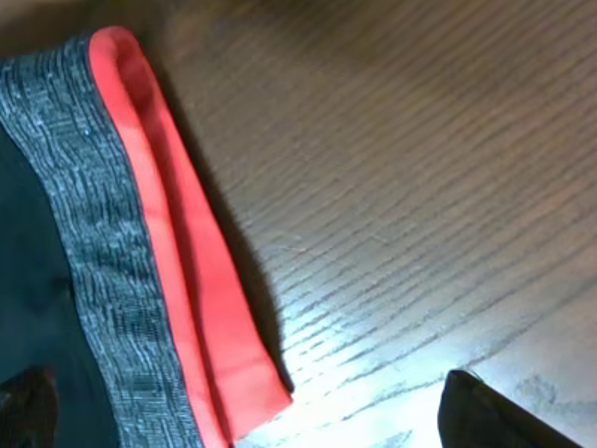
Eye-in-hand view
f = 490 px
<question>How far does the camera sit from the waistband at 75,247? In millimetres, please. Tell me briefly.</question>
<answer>Looking through the camera, the waistband at 75,247 is about 186mm away.</answer>
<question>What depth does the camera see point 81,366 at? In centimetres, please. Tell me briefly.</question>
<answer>The range from the camera to point 81,366 is 19.8cm.</answer>
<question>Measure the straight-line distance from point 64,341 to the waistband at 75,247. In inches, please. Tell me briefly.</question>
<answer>The Euclidean distance from point 64,341 to the waistband at 75,247 measures 1.8in.</answer>
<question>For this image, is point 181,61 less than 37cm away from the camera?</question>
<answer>Yes.</answer>
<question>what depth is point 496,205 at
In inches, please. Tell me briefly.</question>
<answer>In camera coordinates, point 496,205 has a depth of 7.4in.</answer>
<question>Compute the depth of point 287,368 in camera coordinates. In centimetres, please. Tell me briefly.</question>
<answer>The camera is separated from point 287,368 by 20.8cm.</answer>
